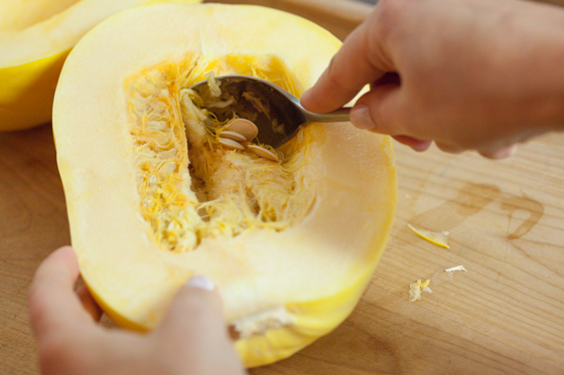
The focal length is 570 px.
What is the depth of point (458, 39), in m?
0.20
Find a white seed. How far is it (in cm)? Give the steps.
Position in the image: (244, 128)
Endpoints: (229, 123), (258, 133)
Size in pixels = √((258 - 229)² + (133 - 123)²) = 31 px
True size ≈ 1.6 cm
Distance = focal length × true size / size in pixels = 570 × 1.6 / 31 = 29.4 cm
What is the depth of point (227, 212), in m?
0.27
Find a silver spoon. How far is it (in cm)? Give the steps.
Position in the image: (271, 101)
Endpoints: (190, 86), (345, 121)
Size in pixels = √((345 - 190)² + (121 - 86)²) = 159 px
True size ≈ 8.3 cm
Distance = focal length × true size / size in pixels = 570 × 8.3 / 159 = 29.8 cm
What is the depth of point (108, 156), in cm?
27.1
